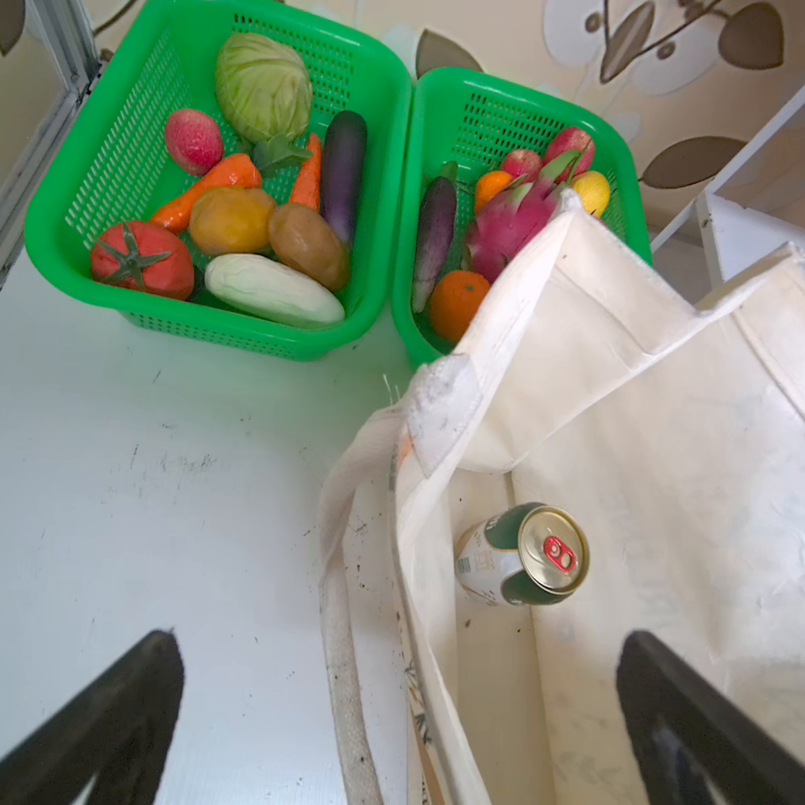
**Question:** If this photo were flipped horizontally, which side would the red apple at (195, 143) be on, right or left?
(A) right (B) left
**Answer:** (A) right

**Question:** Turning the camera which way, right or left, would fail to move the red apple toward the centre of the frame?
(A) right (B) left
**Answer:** (A) right

